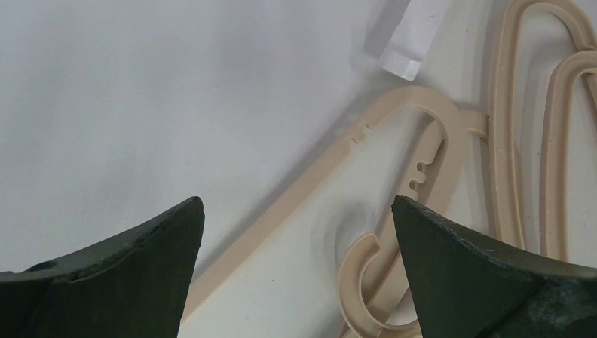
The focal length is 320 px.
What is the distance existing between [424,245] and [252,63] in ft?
0.667

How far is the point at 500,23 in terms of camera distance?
0.856ft

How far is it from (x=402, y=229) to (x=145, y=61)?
0.786 ft

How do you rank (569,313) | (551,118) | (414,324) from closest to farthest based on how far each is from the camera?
(569,313), (414,324), (551,118)

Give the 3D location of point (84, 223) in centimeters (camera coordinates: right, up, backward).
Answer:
(-15.8, -4.0, -24.0)

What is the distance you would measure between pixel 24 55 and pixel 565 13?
17.56 inches

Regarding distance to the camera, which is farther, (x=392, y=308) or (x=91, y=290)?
(x=392, y=308)

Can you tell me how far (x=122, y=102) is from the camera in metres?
0.257

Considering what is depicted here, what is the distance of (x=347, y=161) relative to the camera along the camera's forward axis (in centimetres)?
24.4

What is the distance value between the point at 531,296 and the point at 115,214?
0.255 metres

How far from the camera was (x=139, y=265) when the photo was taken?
0.298ft

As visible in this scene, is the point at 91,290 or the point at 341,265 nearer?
the point at 91,290

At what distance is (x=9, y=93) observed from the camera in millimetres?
261

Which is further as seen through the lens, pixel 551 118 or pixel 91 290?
pixel 551 118

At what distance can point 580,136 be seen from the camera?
0.801ft

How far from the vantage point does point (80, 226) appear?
23.9 cm

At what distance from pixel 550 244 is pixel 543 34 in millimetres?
169

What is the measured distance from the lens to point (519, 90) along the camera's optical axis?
0.251m

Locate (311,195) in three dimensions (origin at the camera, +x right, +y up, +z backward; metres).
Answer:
(0.010, -0.019, -0.240)

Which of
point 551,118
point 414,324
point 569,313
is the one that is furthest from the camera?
point 551,118

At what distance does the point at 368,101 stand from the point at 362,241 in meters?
0.108

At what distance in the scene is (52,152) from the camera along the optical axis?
25.0 centimetres

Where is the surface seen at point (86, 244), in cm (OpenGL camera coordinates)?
(-15.5, -5.5, -23.7)
